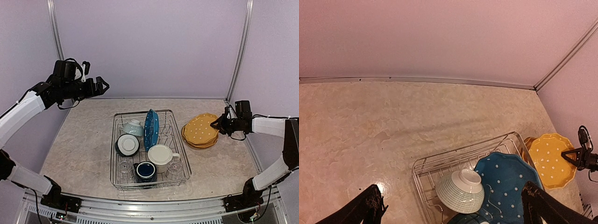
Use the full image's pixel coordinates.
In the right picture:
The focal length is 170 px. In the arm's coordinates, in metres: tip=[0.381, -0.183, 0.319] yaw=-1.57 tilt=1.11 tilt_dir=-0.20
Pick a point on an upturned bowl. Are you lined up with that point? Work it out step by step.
Upturned bowl: pixel (460, 191)
Spot straight below the gripper: (402, 207)
Error right in the image ≈ 0.097 m
Error up in the image ≈ 0.032 m
Image right, in the arm's axes = (cos(yaw), sin(yaw)) = (cos(-1.57), sin(-1.57)) = (0.001, -1.000)
Image up, in the arm's axes = (-sin(yaw), cos(yaw)) = (1.000, 0.001)
Move = error right × image right + error up × image up = 0.097 × (0.001, -1.000) + 0.032 × (1.000, 0.001) = (0.032, -0.097) m
Target = tip + move = (0.381, -0.183) + (0.032, -0.097) = (0.413, -0.280) m
Length of the move = √(0.032² + (-0.097)²) = 0.102 m
Lined up (within 0.02 m)? 0.102 ≥ 0.02, so no
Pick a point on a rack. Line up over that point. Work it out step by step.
Rack: pixel (439, 161)
Spot straight below the gripper: (402, 207)
Error right in the image ≈ 0.090 m
Error up in the image ≈ 0.130 m
Image right, in the arm's axes = (cos(yaw), sin(yaw)) = (cos(-1.57), sin(-1.57)) = (0.001, -1.000)
Image up, in the arm's axes = (-sin(yaw), cos(yaw)) = (1.000, 0.001)
Move = error right × image right + error up × image up = 0.090 × (0.001, -1.000) + 0.130 × (1.000, 0.001) = (0.130, -0.090) m
Target = tip + move = (0.381, -0.183) + (0.130, -0.090) = (0.511, -0.273) m
Length of the move = √(0.130² + (-0.090)²) = 0.158 m
Already lined up (within 0.02 m)? 0.158 ≥ 0.02, so no
